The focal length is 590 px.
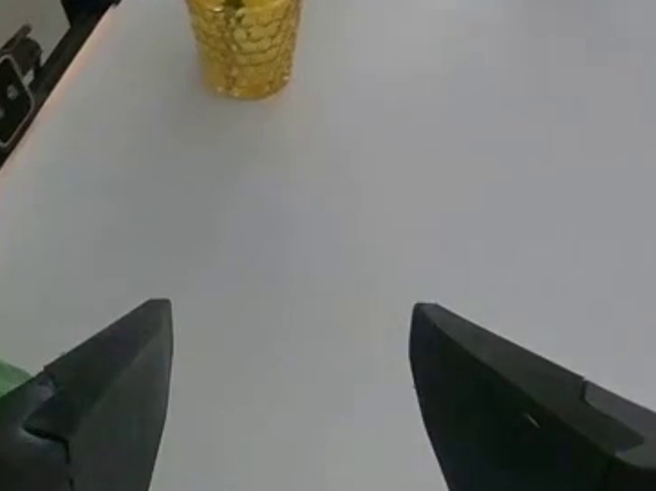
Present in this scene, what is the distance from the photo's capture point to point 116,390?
0.069 metres

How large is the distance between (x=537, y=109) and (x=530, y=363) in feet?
1.109

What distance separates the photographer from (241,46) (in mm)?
344

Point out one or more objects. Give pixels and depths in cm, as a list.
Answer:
- yellow vase (243,2): 32.5 cm

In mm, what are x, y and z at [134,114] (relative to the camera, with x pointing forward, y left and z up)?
(364, 126, 85)

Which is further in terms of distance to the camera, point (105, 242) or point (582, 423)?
point (105, 242)

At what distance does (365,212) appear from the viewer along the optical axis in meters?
0.335

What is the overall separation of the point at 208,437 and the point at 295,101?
219 millimetres

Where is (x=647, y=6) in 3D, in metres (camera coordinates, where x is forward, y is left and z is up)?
(0.456, -0.231, 0.176)

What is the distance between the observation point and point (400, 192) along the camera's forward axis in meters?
0.345

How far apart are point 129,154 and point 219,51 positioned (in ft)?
0.278

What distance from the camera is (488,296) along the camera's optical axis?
0.312 m

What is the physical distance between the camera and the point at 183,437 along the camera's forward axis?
0.257 meters

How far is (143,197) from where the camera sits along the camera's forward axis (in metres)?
0.328

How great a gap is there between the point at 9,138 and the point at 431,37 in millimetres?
294

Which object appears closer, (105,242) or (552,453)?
(552,453)

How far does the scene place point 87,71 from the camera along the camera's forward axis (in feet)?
1.261

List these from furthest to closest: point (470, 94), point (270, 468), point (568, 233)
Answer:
point (470, 94), point (568, 233), point (270, 468)
